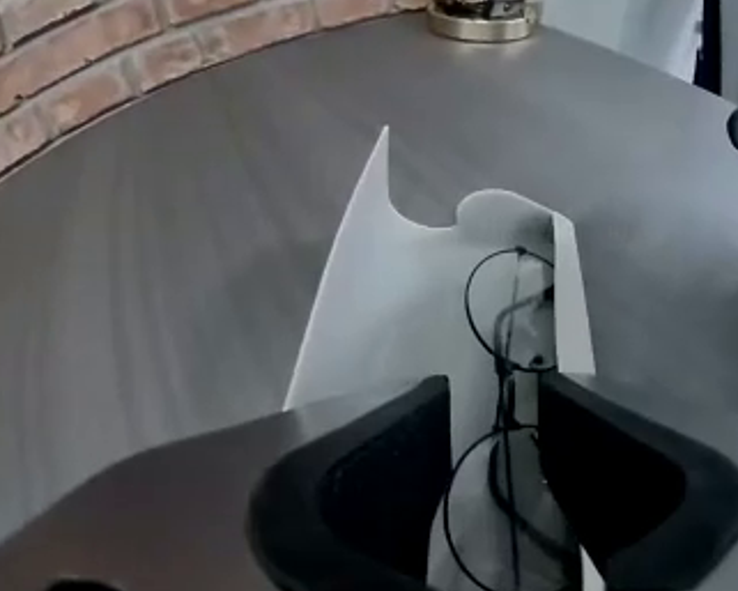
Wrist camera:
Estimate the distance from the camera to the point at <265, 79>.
approximately 33.7 centimeters

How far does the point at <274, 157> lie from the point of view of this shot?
approximately 25.0 centimeters

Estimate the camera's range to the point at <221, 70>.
approximately 37.5 centimeters

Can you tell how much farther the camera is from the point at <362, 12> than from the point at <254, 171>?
approximately 15.8 centimeters

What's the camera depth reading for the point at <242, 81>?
approximately 34.4 centimeters

